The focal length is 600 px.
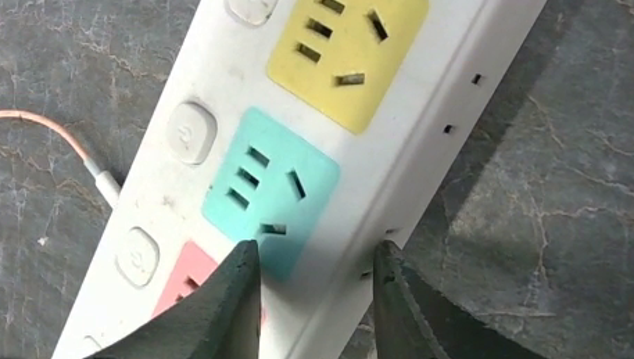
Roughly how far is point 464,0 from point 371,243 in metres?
0.06

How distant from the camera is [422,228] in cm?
16.1

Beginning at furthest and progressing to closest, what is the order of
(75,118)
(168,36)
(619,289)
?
1. (75,118)
2. (168,36)
3. (619,289)

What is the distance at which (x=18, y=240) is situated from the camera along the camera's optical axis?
26.5cm

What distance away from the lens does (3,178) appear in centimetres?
27.2

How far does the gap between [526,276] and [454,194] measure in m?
0.03

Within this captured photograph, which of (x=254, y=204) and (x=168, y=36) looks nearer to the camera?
(x=254, y=204)

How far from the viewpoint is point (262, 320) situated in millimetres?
152

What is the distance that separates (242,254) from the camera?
0.434ft

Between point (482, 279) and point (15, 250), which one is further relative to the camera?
point (15, 250)

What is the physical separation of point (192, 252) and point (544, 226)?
9.2 centimetres

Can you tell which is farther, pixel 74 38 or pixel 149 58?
pixel 74 38

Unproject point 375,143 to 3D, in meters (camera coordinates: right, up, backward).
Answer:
(0.013, 0.008, -0.136)

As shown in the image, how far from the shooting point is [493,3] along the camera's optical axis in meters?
0.12

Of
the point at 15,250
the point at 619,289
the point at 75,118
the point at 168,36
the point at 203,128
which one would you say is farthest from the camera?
the point at 15,250

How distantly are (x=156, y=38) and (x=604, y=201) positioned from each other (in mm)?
160

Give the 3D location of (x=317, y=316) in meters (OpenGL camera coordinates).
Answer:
(0.000, -0.033, -0.146)

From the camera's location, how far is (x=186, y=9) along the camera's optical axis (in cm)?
21.1

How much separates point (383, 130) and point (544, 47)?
0.05m

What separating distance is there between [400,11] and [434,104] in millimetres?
22

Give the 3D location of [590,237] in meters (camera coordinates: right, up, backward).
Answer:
(0.064, -0.014, -0.138)

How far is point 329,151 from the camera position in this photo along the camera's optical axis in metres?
0.14

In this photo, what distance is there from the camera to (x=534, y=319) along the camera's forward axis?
0.475 feet
